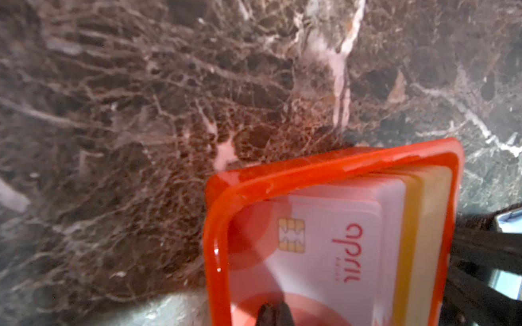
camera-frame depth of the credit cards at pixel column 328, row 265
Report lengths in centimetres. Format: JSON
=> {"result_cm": 8.5}
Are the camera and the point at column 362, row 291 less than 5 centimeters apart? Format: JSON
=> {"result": false}
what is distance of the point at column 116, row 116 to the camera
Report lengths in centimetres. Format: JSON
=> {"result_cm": 8.1}
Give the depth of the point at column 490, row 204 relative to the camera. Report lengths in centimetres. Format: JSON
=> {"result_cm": 20.1}
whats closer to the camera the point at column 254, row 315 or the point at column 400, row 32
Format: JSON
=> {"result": "point at column 254, row 315"}
